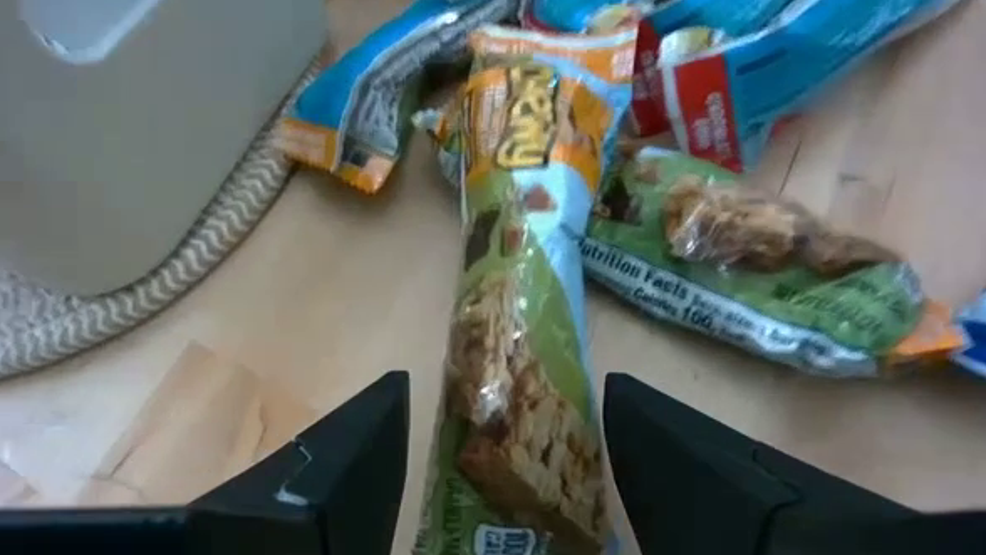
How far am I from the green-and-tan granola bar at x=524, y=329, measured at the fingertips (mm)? 17 mm.
